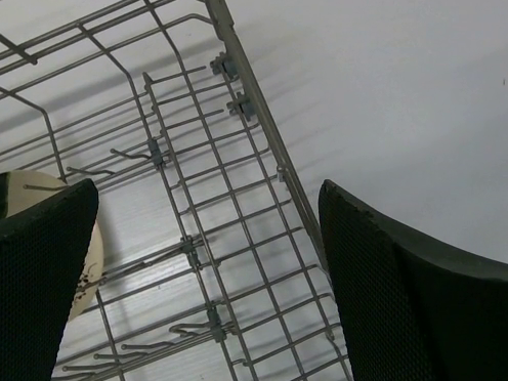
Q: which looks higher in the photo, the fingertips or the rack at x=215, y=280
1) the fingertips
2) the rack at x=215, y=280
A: 1)
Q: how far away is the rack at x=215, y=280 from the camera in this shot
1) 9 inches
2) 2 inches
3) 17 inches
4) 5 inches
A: 3)
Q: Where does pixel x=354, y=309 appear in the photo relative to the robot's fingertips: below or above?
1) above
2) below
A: 2)
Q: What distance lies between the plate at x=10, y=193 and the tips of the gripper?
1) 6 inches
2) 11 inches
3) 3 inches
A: 2)
